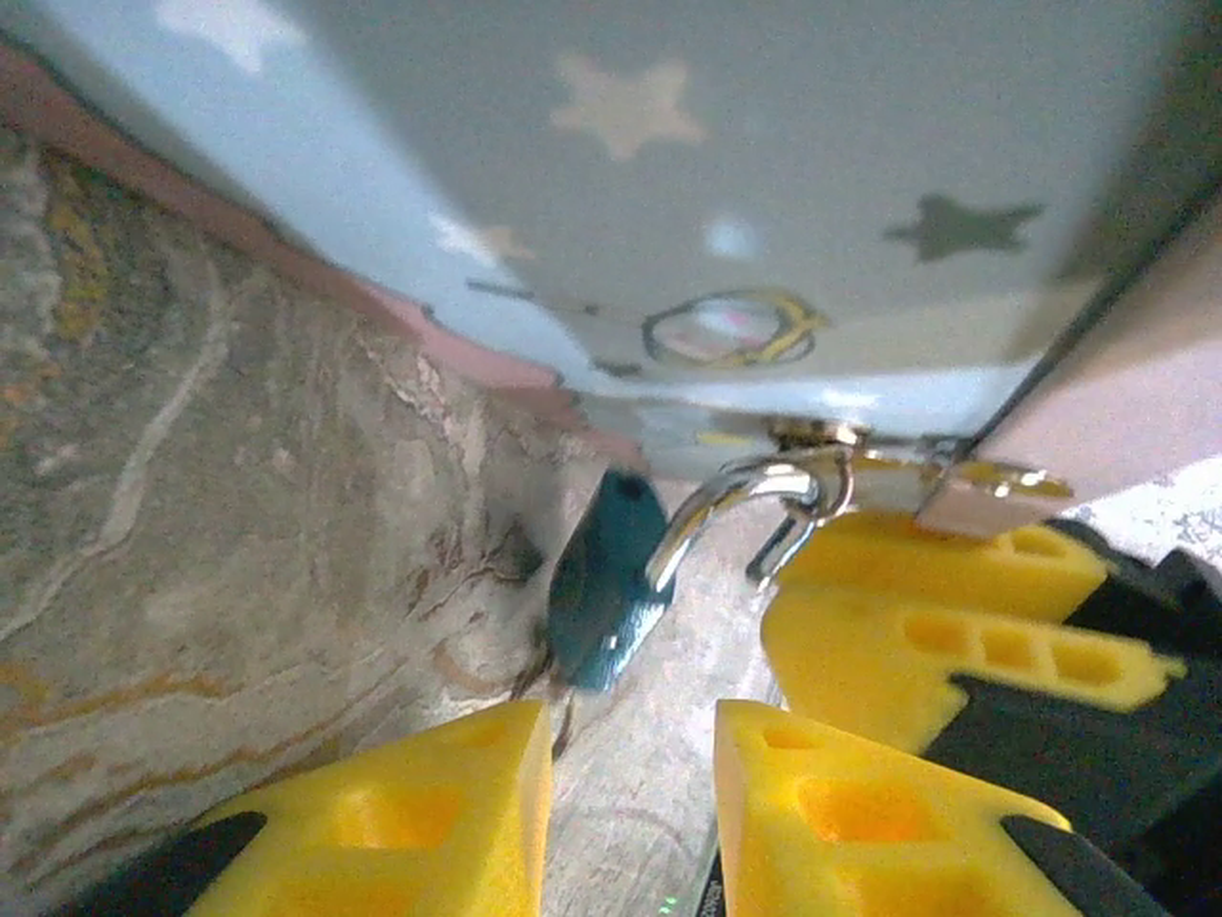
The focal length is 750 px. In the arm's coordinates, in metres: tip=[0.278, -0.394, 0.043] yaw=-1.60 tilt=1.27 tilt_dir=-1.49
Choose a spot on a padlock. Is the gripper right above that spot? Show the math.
Padlock: pixel (608, 583)
Where the gripper would land: (447, 701)
Error right in the picture ~ 0.017 m
Error up in the picture ~ 0.011 m
Picture right, in the arm's axes = (cos(yaw), sin(yaw)) = (cos(-1.60), sin(-1.60)) = (-0.029, -1.000)
Picture up, in the arm's axes = (-sin(yaw), cos(yaw)) = (1.000, -0.029)
Move = error right * picture right + error up * picture up = 0.017 * (-0.029, -1.000) + 0.011 * (1.000, -0.029) = (0.011, -0.017) m
Target = tip + move = (0.278, -0.394) + (0.011, -0.017) = (0.289, -0.411) m
Length of the move = sqrt(0.011**2 + (-0.017)**2) = 0.02025 m
Lined up (within 0.02 m)? 0.02025 >= 0.02, so no
